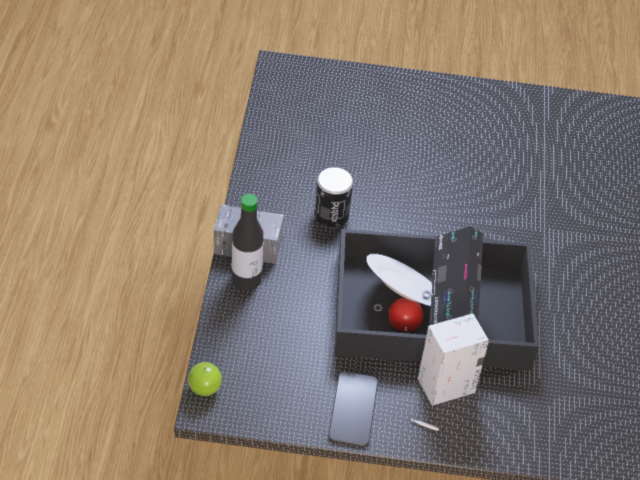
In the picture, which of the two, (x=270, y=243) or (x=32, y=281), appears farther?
(x=32, y=281)

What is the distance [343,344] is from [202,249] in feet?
4.714

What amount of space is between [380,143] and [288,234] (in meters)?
0.346

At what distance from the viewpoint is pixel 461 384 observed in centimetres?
244.8

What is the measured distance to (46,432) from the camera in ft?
11.225

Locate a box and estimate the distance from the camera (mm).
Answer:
(452, 359), 2370 mm

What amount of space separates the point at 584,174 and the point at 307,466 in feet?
3.531

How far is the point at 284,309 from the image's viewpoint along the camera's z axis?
2.594 meters

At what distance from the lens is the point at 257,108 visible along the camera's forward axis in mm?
2974

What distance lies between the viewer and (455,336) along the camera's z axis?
236.9 centimetres

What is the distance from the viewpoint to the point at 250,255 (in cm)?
254.1

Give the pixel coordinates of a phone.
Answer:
(353, 409)

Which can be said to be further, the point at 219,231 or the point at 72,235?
the point at 72,235

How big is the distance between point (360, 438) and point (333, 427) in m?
0.054

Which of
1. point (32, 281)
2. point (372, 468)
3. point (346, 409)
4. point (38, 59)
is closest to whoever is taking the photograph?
point (346, 409)

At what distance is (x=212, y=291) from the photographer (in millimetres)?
2613

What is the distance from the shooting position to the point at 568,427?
2.452 meters

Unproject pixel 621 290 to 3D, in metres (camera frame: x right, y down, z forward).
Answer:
(0.612, 0.103, 2.684)

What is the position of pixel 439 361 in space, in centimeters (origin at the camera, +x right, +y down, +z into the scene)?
(21.5, 21.8, 237.3)
